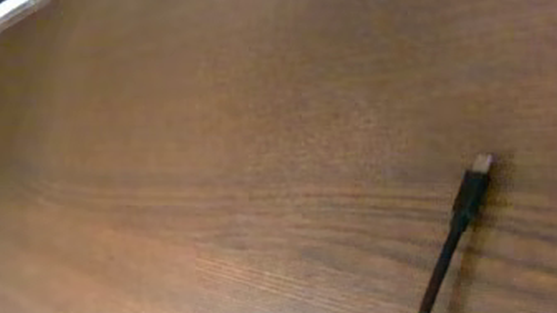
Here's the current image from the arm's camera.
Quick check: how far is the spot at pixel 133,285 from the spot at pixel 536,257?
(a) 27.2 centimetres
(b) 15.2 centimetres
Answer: a
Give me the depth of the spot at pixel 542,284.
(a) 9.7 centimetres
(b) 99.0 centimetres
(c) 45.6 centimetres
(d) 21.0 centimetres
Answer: d
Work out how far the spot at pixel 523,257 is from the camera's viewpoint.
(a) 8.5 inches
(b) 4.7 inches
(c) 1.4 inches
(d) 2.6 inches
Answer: a
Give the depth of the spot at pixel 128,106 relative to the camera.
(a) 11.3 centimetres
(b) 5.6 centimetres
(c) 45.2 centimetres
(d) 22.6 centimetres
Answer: c
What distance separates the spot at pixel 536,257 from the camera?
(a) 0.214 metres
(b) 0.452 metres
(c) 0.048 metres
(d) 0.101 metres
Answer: a
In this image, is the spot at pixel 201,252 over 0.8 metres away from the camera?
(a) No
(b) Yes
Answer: a
